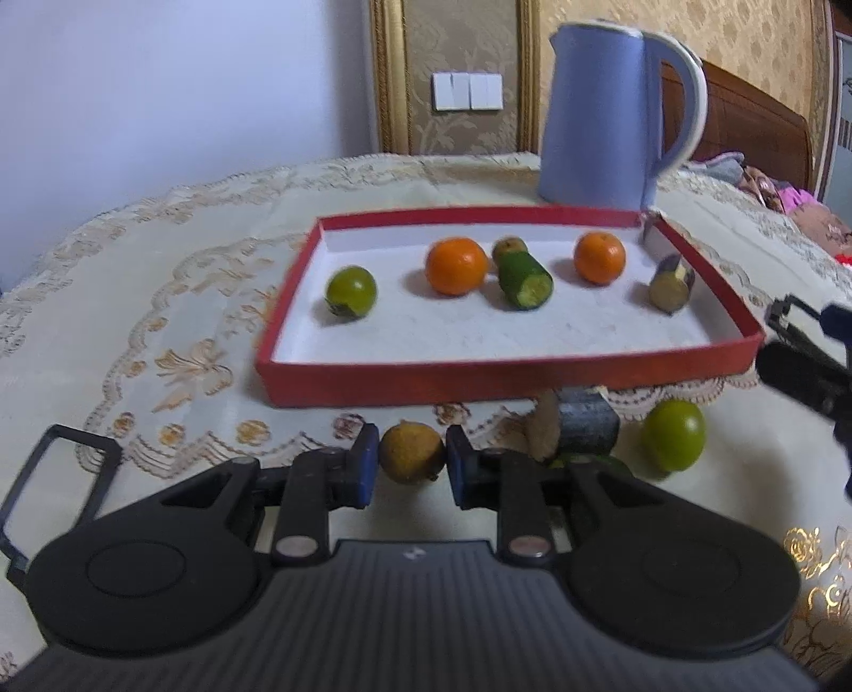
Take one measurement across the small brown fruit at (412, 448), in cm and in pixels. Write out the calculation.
Actual span ≈ 2.3 cm
Edge pixels: (412, 421), (412, 484)
Span in pixels = 484 - 421 = 63 px
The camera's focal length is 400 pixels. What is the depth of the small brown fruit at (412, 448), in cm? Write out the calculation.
Depth = focal length × actual span / span in pixels = 400 × 2.3 / 63 = 14.6 cm
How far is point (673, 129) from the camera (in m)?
0.923
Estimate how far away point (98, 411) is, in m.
0.204
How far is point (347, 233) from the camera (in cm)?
34.1
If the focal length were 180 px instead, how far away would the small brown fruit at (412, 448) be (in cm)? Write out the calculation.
Depth = focal length × actual span / span in pixels = 180 × 2.3 / 63 = 6.6 cm
